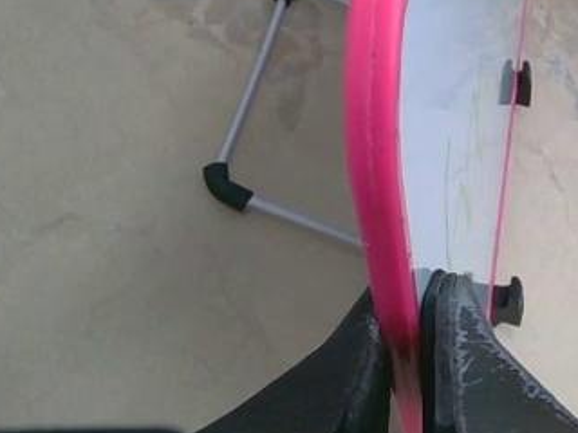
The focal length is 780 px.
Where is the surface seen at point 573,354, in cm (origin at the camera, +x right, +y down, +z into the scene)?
(16.3, 8.0, 42.8)

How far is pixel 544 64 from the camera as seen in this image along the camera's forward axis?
0.53m

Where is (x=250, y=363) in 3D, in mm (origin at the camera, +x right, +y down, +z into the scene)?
(-14, 61, 342)

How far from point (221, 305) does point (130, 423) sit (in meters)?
0.06

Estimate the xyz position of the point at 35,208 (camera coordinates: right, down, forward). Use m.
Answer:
(-0.095, -0.004, 0.331)

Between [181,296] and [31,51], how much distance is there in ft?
0.41

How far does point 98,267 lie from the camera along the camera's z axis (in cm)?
33.1

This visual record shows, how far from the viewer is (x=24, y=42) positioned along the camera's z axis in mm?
358

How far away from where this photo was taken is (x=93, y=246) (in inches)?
13.16

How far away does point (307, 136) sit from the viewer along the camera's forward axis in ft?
1.33

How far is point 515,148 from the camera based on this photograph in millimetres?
480

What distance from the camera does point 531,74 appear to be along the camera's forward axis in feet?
1.71

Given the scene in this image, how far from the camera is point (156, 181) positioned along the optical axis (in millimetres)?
358

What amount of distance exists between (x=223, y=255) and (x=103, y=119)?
78 millimetres

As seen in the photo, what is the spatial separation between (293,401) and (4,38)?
30.4 cm

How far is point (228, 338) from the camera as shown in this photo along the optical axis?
343 mm
